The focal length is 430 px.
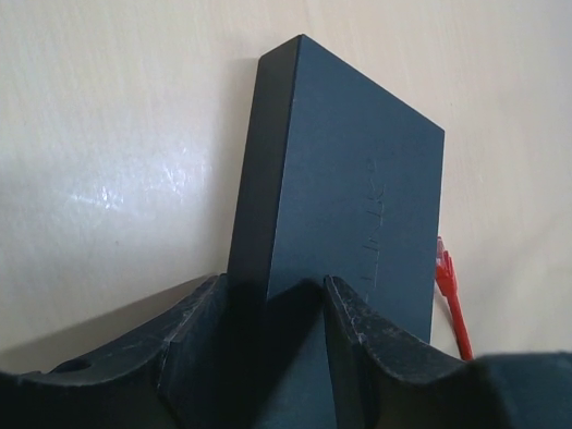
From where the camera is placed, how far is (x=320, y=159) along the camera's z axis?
152mm

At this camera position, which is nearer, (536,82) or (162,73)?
(162,73)

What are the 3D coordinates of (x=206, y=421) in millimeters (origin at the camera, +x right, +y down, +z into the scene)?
(-21, 54, 109)

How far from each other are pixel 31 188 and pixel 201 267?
5.6 centimetres

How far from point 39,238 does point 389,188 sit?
126mm

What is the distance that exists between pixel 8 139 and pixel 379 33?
0.592 ft

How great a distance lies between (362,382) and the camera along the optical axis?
0.064m

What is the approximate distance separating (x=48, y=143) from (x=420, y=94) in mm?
196

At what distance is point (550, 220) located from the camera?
36.9 centimetres

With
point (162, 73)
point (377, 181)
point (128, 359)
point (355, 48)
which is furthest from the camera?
point (355, 48)

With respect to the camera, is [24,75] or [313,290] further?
[313,290]

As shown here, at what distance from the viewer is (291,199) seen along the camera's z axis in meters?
0.143

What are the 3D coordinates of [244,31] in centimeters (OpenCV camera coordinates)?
(-1.6, -7.0, 16.7)

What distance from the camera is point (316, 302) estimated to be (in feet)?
0.479

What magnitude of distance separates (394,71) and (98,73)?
0.156m

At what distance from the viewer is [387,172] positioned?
175 mm

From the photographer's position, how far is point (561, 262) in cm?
38.2

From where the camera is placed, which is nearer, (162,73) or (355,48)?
(162,73)

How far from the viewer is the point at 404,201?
0.181 metres

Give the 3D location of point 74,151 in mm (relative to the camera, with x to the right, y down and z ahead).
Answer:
(-61, -18, 124)

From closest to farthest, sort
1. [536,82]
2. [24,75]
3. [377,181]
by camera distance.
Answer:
1. [24,75]
2. [377,181]
3. [536,82]

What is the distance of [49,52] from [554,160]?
1.330 feet

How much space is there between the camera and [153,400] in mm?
68
